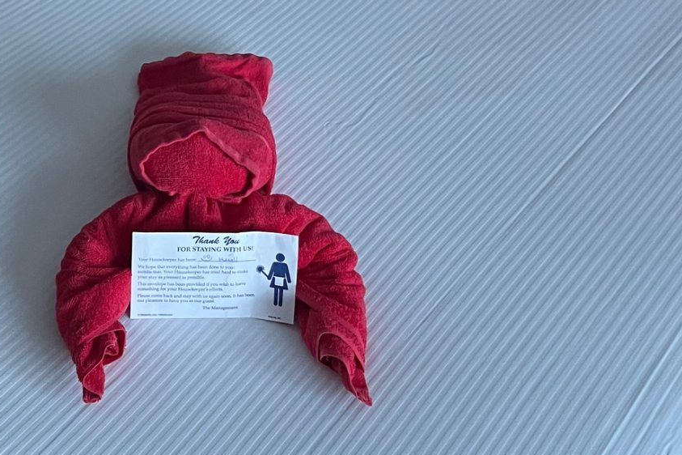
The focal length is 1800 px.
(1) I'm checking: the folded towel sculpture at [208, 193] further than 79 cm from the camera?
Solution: Yep
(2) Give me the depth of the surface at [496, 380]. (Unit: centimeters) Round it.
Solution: 174
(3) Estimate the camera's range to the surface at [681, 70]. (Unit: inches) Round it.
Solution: 80
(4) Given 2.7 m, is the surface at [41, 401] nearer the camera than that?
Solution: Yep
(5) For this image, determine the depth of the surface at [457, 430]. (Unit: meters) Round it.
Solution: 1.71
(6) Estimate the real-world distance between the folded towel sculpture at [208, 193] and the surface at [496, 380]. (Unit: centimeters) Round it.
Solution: 34
